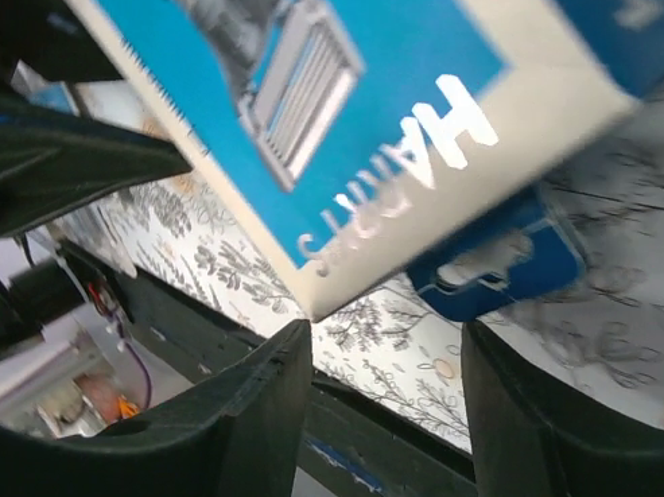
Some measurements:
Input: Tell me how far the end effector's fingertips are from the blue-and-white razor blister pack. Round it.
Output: 7 cm
